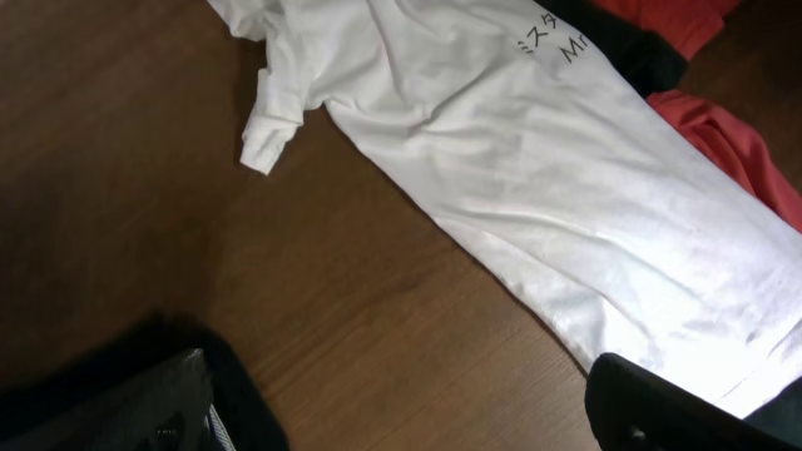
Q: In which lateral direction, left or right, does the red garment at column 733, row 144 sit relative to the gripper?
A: right
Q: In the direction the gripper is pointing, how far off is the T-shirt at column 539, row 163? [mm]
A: 221 mm
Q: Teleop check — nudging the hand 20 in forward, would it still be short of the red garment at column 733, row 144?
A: no
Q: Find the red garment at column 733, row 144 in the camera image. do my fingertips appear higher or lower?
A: lower
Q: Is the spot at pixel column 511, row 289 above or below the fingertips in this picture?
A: above
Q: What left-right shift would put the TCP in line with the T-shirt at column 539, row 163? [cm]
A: right 10.4 cm
